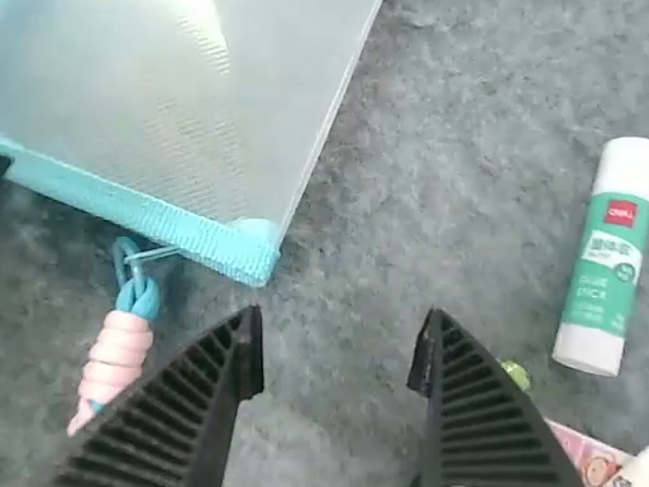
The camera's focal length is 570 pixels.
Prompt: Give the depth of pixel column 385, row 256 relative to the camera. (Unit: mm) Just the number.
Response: 200

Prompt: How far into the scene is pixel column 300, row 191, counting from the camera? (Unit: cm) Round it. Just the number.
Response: 20

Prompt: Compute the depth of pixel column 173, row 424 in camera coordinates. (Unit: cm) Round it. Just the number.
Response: 9

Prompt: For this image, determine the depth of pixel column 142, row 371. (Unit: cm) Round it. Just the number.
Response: 18

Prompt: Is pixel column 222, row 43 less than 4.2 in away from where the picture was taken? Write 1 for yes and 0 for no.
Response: 0

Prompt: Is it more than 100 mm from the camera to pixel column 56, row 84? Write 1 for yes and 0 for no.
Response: 1

